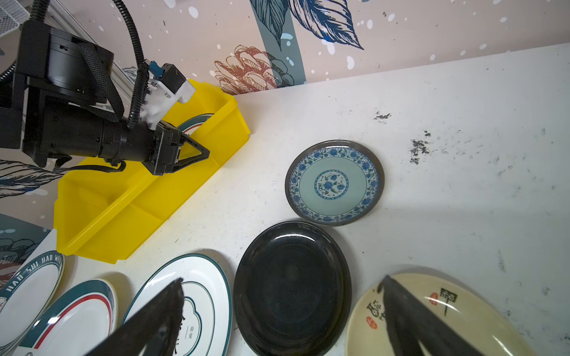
the point at x=281, y=20 compared to the point at x=289, y=319, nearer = point at x=289, y=319
sensor-to-point at x=394, y=332 distance (m) = 0.085
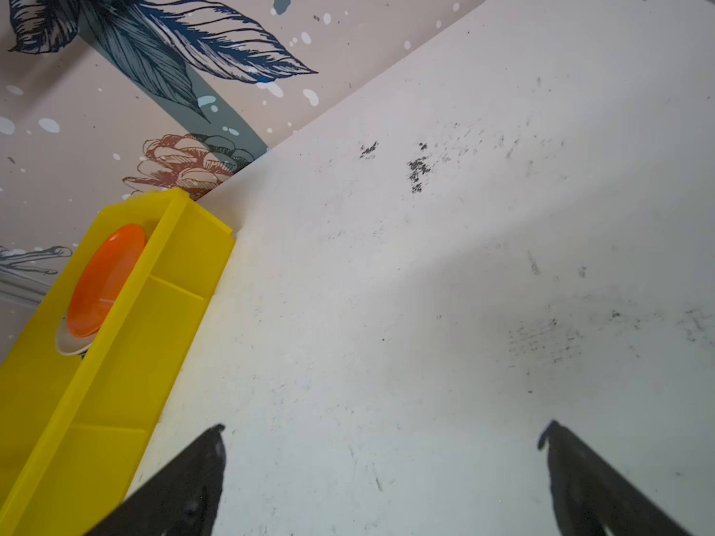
the point at x=285, y=408 compared to the point at x=131, y=133, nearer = point at x=285, y=408
sensor-to-point at x=226, y=293 distance (m) = 0.445
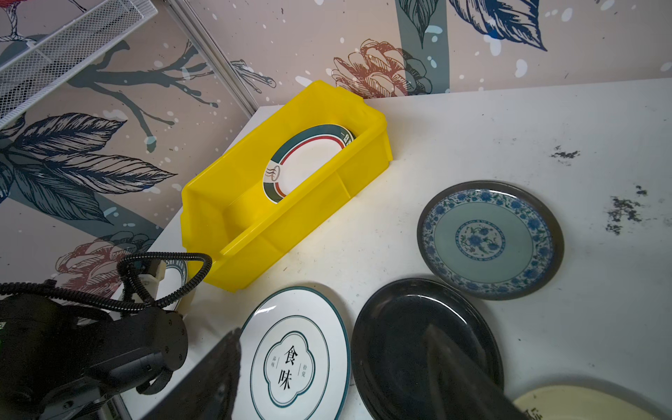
the point at x=509, y=330 compared to the point at x=198, y=385, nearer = point at x=198, y=385
sensor-to-point at x=570, y=277 distance (m) = 0.249
